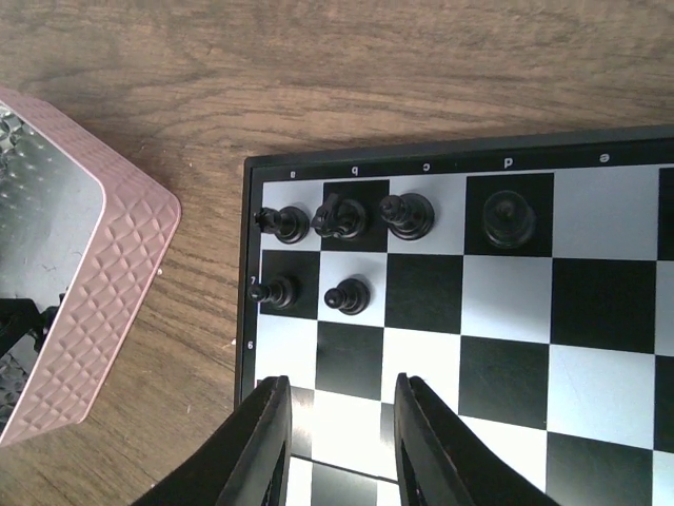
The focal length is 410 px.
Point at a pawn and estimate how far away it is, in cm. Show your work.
Pixel: (348, 296)
Opposite edges: (339, 284), (358, 312)
Apparent size = √((358 − 339)² + (312 − 284)²) = 34 px
Real size ≈ 1.4 cm
Depth = focal length × real size ÷ apparent size = 410 × 1.4 ÷ 34 = 16.9 cm
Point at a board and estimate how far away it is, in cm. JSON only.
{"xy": [506, 348], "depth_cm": 15.5}
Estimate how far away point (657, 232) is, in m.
0.138
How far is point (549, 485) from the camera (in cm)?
14.7
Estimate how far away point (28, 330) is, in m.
0.259
